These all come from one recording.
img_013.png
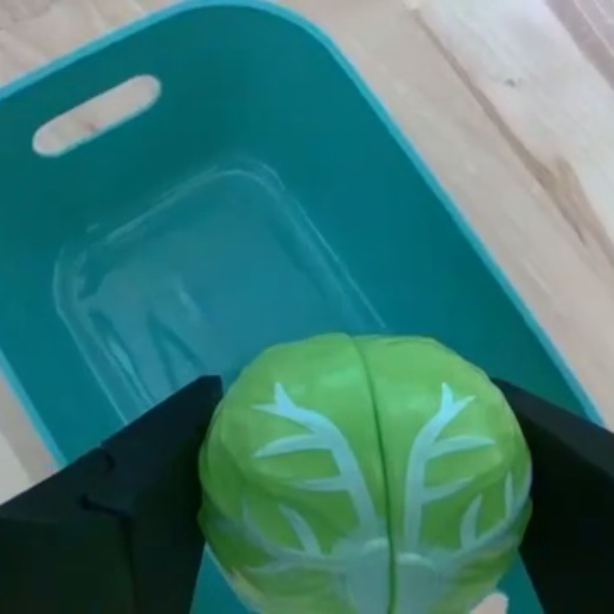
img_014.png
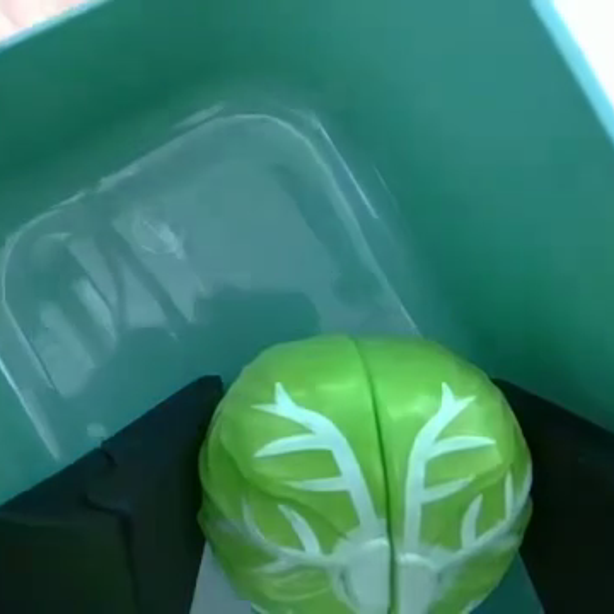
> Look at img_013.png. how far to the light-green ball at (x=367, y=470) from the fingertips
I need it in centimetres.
3.7
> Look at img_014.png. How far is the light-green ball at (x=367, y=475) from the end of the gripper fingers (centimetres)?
3.8
